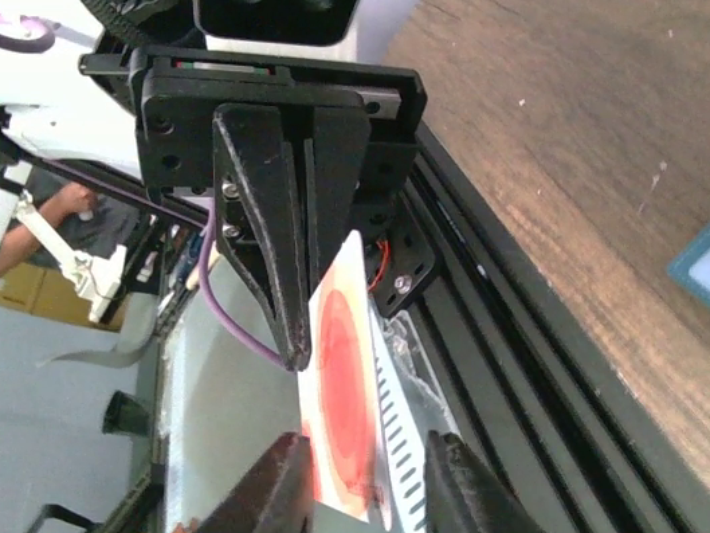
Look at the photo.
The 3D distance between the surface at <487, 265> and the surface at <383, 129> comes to 196 mm.
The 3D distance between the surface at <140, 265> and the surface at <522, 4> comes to 1105 mm.
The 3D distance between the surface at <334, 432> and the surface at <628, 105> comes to 300 mm.
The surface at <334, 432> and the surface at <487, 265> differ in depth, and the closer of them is the surface at <334, 432>.
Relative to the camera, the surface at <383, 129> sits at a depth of 203 mm.
